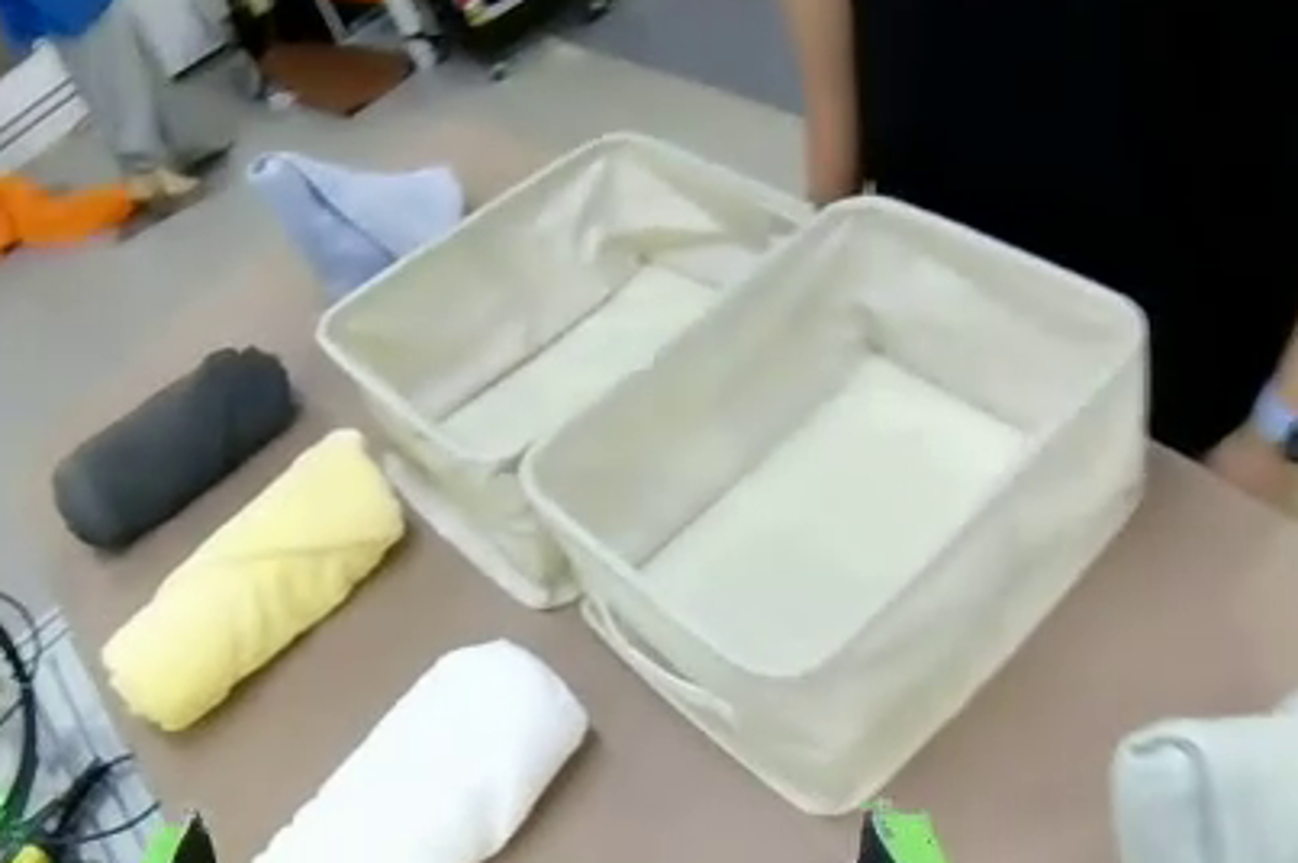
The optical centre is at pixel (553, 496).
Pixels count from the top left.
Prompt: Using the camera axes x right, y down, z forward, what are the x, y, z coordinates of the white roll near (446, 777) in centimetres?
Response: -5.4, 14.3, 58.8

